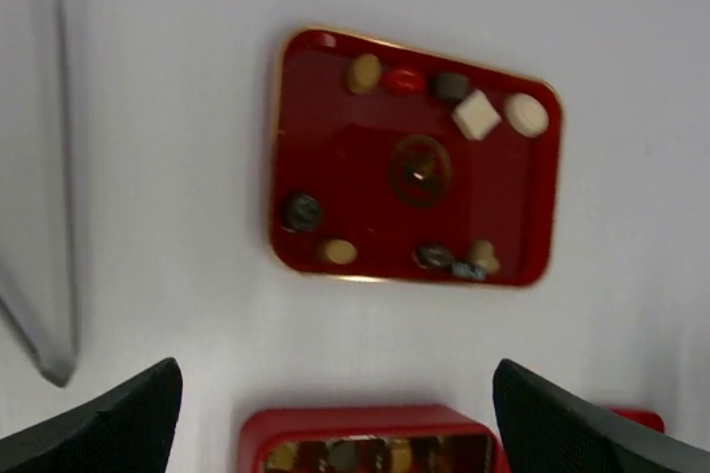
Operator: Let's figure out how wide the tan disc near <366, 70> is. In centimeters, please.
Robot: 2.4 cm, roughly.
Operator: please estimate depth for the tan disc near <366, 70>
In centimeters, please.
Robot: I'd say 36.5 cm.
